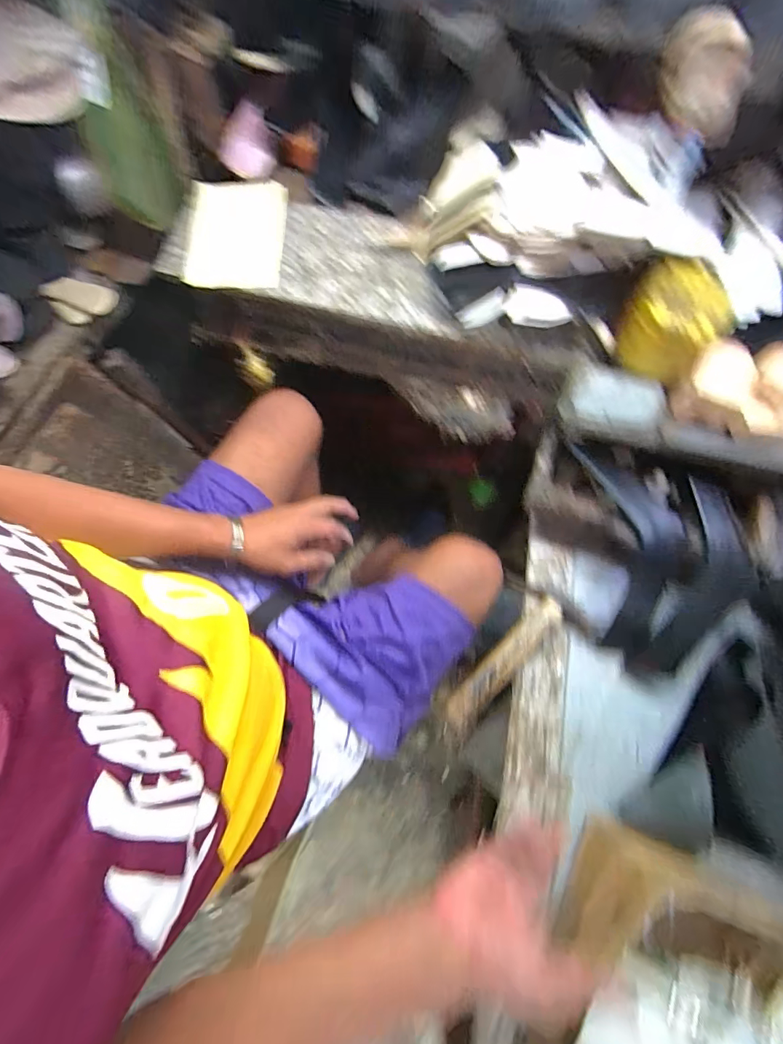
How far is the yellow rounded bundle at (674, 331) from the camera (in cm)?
48.0
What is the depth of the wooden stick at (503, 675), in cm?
55.4
